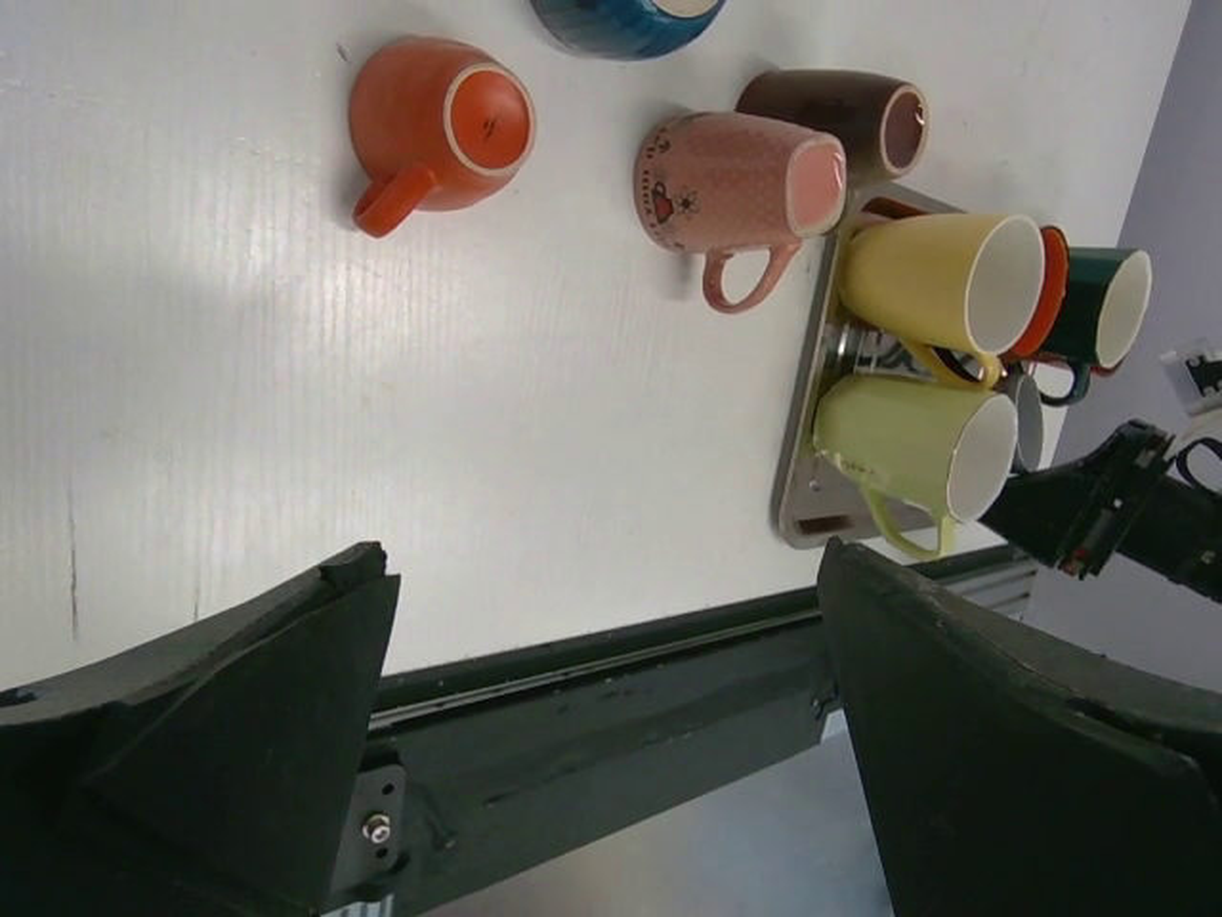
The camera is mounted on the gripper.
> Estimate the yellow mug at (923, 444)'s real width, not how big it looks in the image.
11.8 centimetres
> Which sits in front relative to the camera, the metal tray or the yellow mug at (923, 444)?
the yellow mug
